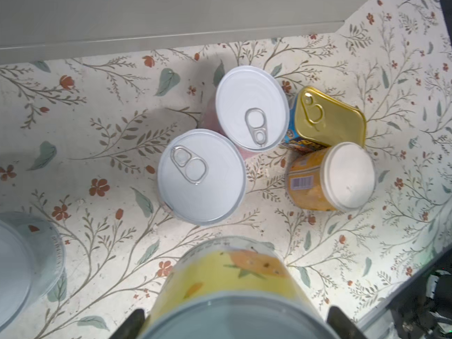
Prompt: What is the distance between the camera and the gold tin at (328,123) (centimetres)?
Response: 26.4 centimetres.

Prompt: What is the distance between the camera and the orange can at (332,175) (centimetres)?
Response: 22.8 centimetres.

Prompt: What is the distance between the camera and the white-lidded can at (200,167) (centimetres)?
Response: 19.5 centimetres.

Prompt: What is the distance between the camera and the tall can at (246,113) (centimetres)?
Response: 21.2 centimetres.

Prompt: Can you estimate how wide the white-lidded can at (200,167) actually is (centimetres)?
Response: 7.4 centimetres.

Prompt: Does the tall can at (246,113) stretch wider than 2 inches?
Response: Yes.

